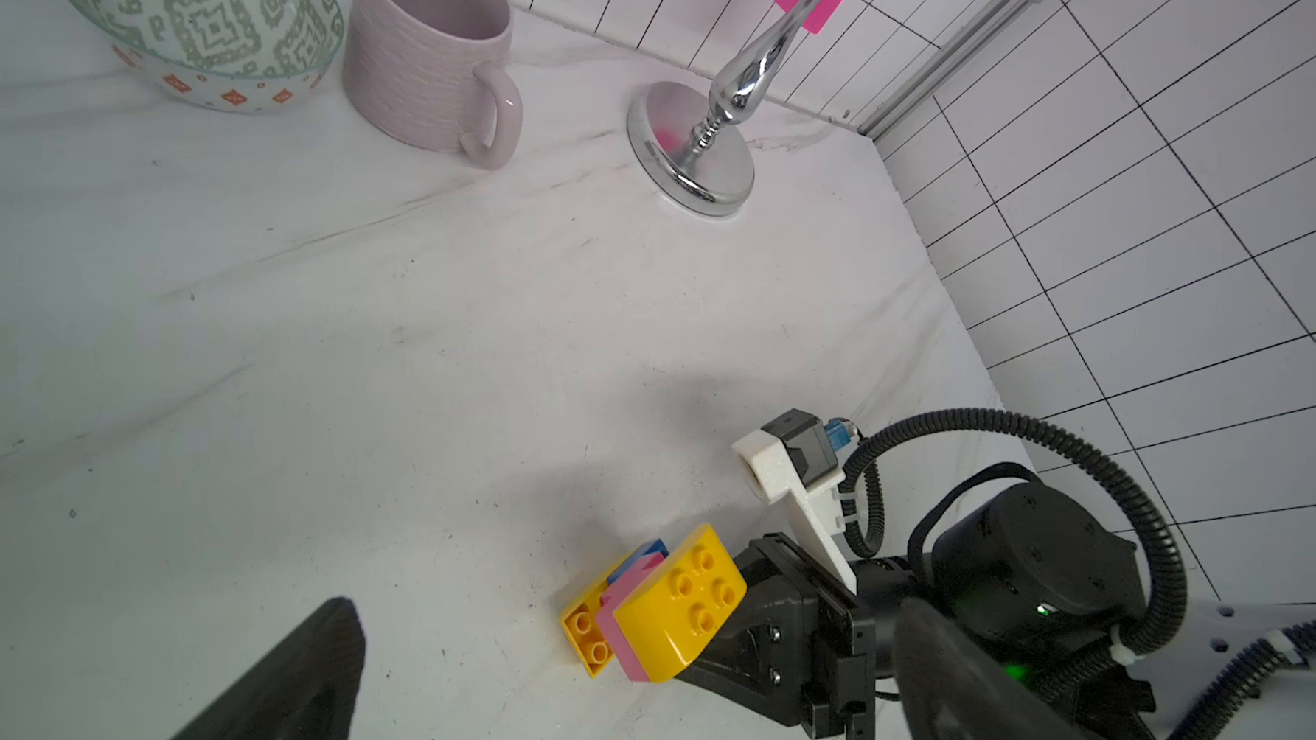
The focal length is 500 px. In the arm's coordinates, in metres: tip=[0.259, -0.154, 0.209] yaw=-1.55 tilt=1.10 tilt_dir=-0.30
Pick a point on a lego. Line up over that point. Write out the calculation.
Lego: pixel (675, 603)
Where the gripper would land: (422, 647)
Gap right in the picture ≈ 0.083 m
Gap up in the picture ≈ 0.014 m
Picture right, in the arm's axes = (cos(yaw), sin(yaw)) = (cos(-1.55), sin(-1.55)) = (0.021, -1.000)
Picture up, in the arm's axes = (-sin(yaw), cos(yaw)) = (1.000, 0.021)
Move = gap right × picture right + gap up × picture up = 0.083 × (0.021, -1.000) + 0.014 × (1.000, 0.021) = (0.016, -0.083) m
Target = tip + move = (0.259, -0.154) + (0.016, -0.083) = (0.275, -0.237) m
Distance to move = √(0.016² + (-0.083)²) = 0.085 m
Lined up before moving (within 0.02 m)? 0.085 ≥ 0.02, so no
